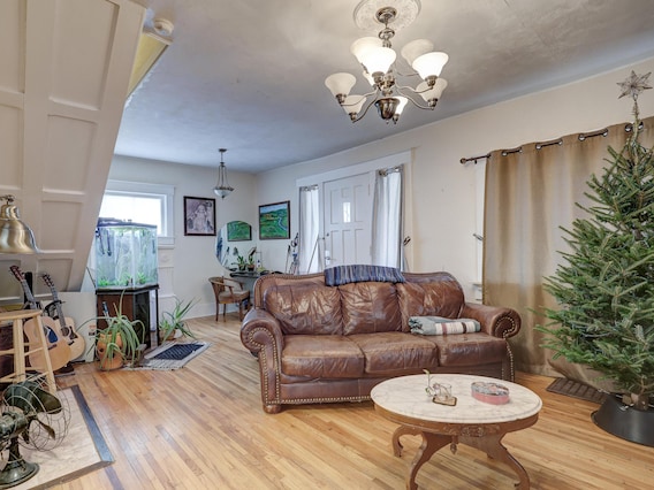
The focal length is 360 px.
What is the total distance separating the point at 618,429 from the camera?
7.34ft

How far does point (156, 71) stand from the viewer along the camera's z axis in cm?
261

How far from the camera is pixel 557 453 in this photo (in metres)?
2.04

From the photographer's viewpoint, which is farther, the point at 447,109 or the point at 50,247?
the point at 447,109

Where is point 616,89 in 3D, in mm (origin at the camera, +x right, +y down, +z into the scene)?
(2249, -1215, 2866)

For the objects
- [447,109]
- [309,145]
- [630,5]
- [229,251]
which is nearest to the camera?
[630,5]

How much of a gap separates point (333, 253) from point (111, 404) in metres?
3.29

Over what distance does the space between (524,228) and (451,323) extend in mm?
1140

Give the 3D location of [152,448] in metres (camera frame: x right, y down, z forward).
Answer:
(-1.04, 1.21, 2.06)

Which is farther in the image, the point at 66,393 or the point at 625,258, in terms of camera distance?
the point at 66,393

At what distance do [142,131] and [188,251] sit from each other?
2.23 meters

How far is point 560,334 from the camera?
2.48 m

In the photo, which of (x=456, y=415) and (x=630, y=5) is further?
(x=630, y=5)

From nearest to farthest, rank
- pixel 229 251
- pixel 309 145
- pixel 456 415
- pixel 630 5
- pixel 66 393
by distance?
pixel 456 415, pixel 630 5, pixel 66 393, pixel 309 145, pixel 229 251

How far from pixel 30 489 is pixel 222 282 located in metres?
3.94

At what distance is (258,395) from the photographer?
2820 millimetres

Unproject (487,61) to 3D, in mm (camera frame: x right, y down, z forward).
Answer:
(1186, -1361, 2687)

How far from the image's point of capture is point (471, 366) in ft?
9.11

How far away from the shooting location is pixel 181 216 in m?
5.60

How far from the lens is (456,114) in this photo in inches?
150

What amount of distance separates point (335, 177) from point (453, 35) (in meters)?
2.92

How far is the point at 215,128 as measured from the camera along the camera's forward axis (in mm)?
3885

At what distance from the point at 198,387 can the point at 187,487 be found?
1323 mm
